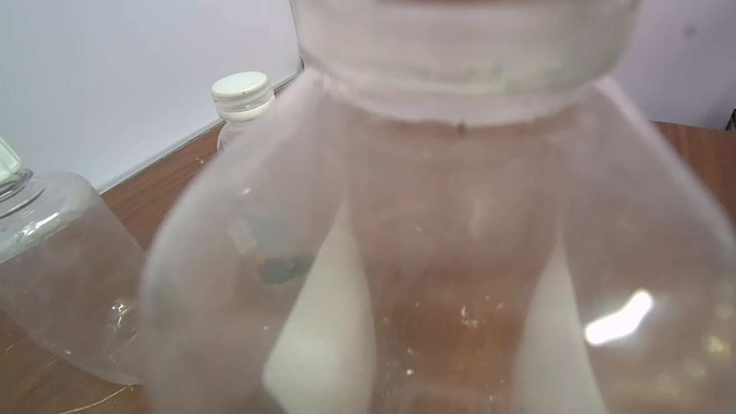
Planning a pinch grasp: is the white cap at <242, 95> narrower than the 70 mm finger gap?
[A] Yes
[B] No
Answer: [A]
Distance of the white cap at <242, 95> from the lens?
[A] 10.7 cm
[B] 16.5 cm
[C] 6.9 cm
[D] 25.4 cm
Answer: [D]
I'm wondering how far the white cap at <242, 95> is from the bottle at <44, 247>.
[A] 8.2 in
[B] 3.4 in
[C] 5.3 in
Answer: [C]
